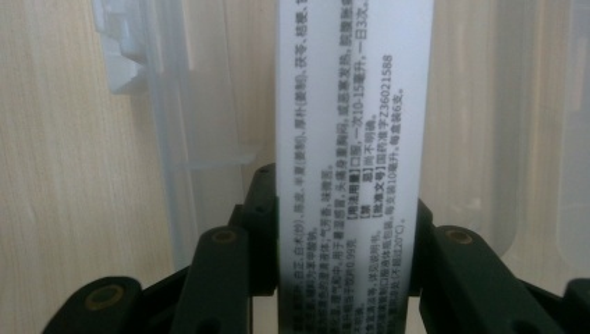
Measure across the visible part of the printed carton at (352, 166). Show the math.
Physical size ≈ 3.2 cm
Edge pixels: (276, 165), (419, 167)
Size in the image = √((419 - 276)² + (167 - 165)²) = 143 px
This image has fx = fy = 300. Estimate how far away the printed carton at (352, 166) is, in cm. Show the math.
Depth = focal length × physical size / size in the image = 300 × 3.2 / 143 = 6.7 cm
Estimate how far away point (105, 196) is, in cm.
18.3
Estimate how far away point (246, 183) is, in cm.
18.7
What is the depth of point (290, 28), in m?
0.06
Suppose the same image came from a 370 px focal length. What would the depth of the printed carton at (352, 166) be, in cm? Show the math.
Depth = focal length × physical size / size in the image = 370 × 3.2 / 143 = 8.3 cm
